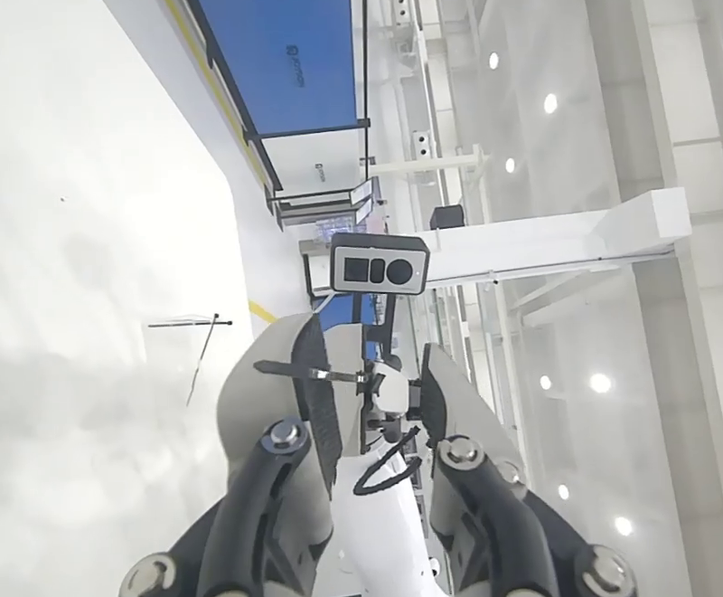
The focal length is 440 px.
Q: Need depth of the spot at (489,186) from the camera. In feet, please.
A: about 16 ft
Q: Compare the depth of the spot at (386,91) and the spot at (694,419). Which is farther?
A: the spot at (386,91)
Q: So how far away from us is the spot at (546,390) in this picture, in feet?
A: about 13 ft
Q: Tell me the distance from the viewpoint to the spot at (703,457). In feet, please.
A: about 9 ft
Q: Compute the depth difference, the spot at (617,315) minus the spot at (470,540). In feet, please.
A: about 10 ft
Q: Report the point-to-point distance between the spot at (617,315) and the spot at (703,457). In feet, please.
A: about 4 ft
Q: If I drew a straight line from the spot at (386,91) to the spot at (694,419), how long would it be, in feet?
A: about 13 ft
